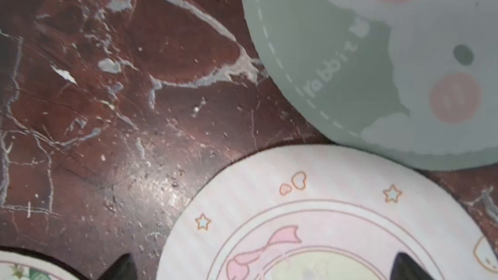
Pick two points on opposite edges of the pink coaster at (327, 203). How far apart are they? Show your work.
True size ≈ 16.8 cm
Opposite edges: (160, 257), (497, 257)
Size in the image = 497 - 160 = 337 px
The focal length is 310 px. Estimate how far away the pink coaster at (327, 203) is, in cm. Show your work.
Distance from the camera = focal length · true size / size in the image = 310 · 16.8 / 337 = 15.5 cm
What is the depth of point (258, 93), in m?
0.153
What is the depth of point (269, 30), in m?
0.146
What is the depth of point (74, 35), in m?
0.163
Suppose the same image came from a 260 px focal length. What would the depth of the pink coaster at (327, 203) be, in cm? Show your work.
Distance from the camera = focal length · true size / size in the image = 260 · 16.8 / 337 = 13.0 cm
